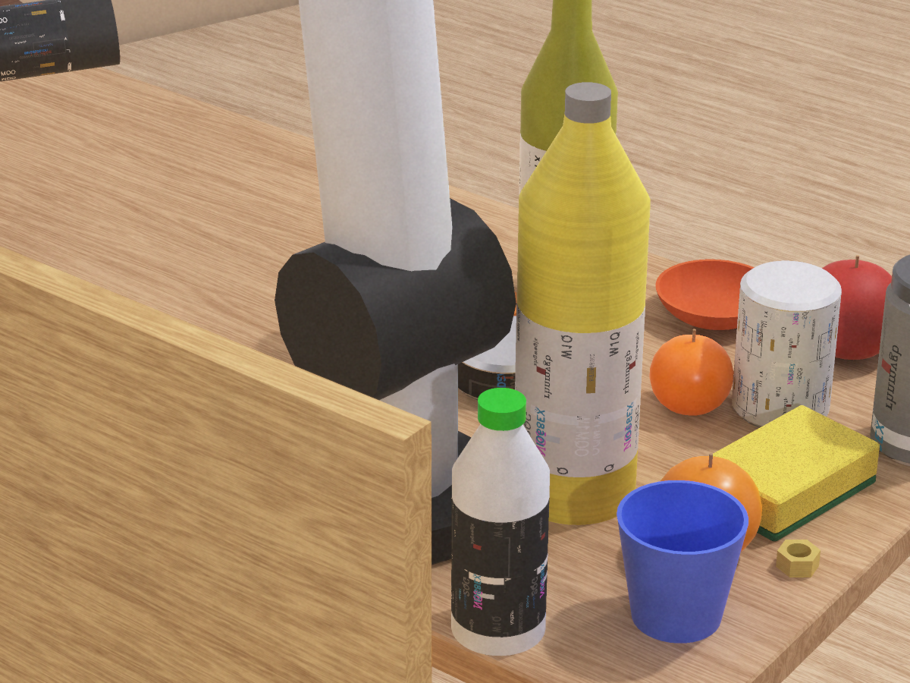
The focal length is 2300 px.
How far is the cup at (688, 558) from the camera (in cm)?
150.0
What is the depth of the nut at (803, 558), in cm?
149.8
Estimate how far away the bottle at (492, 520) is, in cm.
144.6
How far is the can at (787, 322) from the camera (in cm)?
171.8
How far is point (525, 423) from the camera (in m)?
1.60
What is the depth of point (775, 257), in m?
3.46
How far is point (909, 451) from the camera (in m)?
1.67
